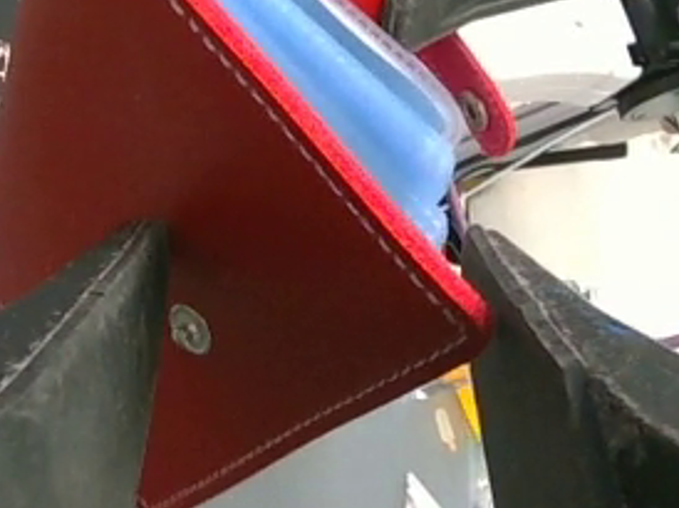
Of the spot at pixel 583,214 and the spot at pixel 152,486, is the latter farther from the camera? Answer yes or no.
no
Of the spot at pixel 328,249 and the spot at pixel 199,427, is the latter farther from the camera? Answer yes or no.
yes
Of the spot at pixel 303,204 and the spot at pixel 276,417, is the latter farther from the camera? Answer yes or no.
yes
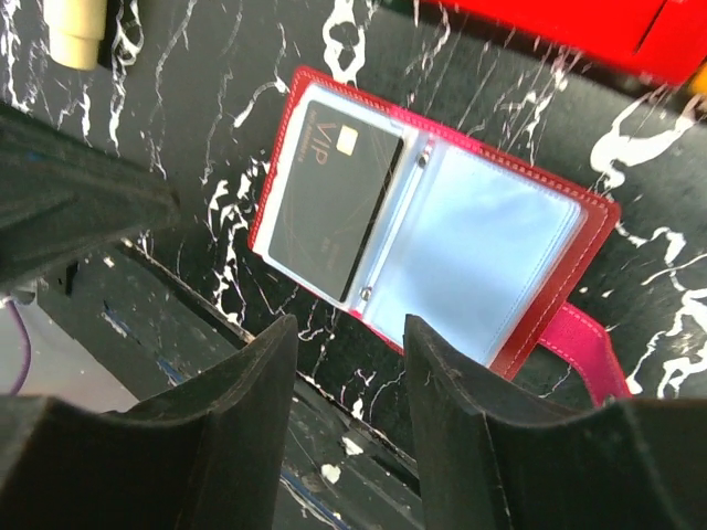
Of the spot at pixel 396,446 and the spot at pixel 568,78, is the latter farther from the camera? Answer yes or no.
no
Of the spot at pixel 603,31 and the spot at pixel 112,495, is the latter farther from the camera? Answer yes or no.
no
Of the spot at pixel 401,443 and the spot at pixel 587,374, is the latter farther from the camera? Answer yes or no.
no
